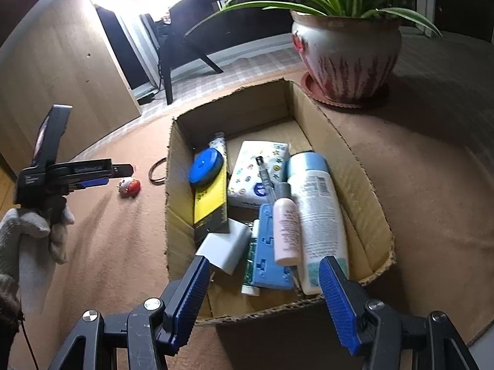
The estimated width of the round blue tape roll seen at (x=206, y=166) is 5 cm.
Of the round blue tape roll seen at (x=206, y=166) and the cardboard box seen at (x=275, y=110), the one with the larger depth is the cardboard box.
